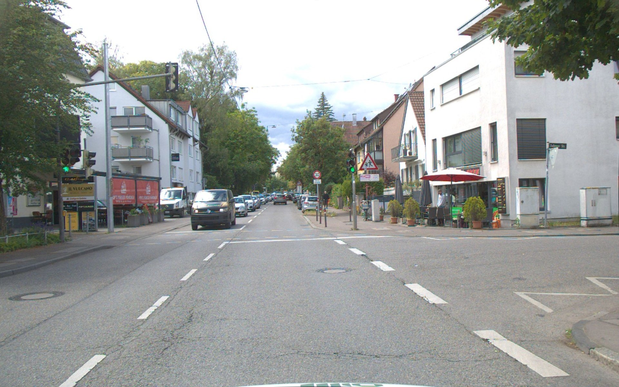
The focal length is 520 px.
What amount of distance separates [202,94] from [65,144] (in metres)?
54.5

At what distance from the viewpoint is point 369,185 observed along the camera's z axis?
39.7 metres

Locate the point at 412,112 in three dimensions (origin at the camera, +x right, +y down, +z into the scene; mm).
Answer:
(7808, -5920, 41323)

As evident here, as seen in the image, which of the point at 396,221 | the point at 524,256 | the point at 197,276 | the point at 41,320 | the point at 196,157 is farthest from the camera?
the point at 196,157

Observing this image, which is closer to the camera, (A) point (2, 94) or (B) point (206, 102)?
(A) point (2, 94)

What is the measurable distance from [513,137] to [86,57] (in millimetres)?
16613

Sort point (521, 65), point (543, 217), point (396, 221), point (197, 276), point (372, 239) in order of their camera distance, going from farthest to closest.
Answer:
point (396, 221) → point (543, 217) → point (372, 239) → point (197, 276) → point (521, 65)

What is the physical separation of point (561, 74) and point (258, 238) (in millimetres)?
13047

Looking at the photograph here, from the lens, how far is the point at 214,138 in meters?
72.4

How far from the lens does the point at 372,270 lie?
10643 millimetres

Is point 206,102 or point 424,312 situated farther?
point 206,102

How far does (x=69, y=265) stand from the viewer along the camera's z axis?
1264 centimetres

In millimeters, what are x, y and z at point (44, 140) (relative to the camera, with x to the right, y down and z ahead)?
(-9510, -1662, 18309)

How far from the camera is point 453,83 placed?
27247 mm

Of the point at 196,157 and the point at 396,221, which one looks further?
the point at 196,157

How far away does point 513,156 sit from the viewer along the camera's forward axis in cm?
2192

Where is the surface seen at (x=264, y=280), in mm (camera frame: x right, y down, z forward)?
(-934, 1593, 9629)

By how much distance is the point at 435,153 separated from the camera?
29.8m

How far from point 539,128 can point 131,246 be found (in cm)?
1706

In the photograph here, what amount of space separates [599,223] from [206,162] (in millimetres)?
58752

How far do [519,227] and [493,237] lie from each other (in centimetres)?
298

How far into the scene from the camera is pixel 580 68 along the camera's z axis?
8526mm

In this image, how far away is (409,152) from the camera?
42665 millimetres
